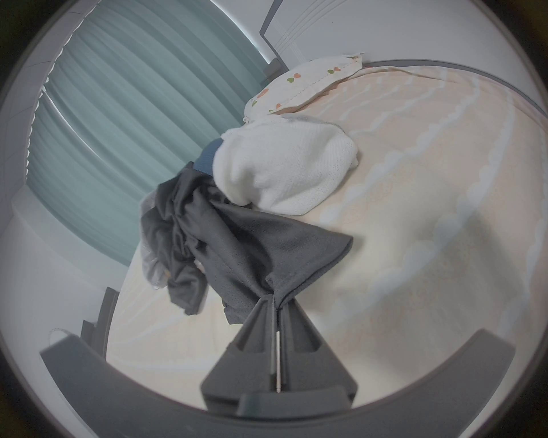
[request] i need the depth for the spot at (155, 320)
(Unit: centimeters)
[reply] It's 21.1 centimeters away.
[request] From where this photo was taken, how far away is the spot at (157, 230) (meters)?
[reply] The depth is 0.230 meters.
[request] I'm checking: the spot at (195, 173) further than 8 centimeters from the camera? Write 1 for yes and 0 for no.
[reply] 1
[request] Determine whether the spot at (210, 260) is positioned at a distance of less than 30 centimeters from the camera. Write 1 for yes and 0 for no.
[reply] 1
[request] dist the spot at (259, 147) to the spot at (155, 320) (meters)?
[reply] Around 0.361 meters, point to point.
